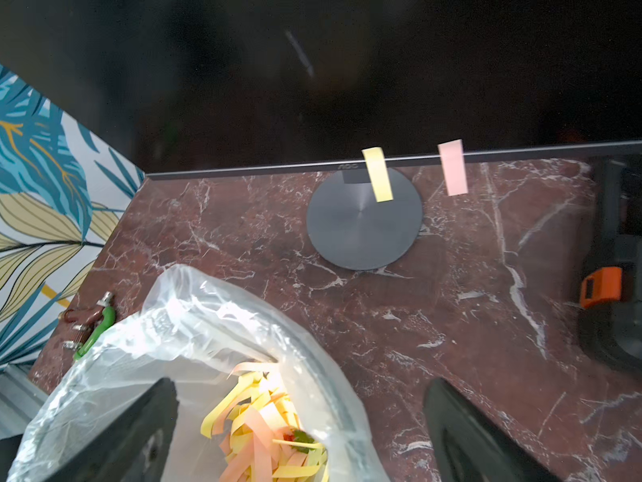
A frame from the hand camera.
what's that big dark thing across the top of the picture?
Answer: a monitor
Let me know the depth of the yellow note at (376, 175).
Answer: 13 inches
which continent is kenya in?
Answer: kenya is in africa.
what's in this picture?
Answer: a gripper is over a reddish-brown marbled surface with a clear plastic bag of yellow and pink paper strips, a dark screen with two sticky notes on it, and a black and orange object on the right.
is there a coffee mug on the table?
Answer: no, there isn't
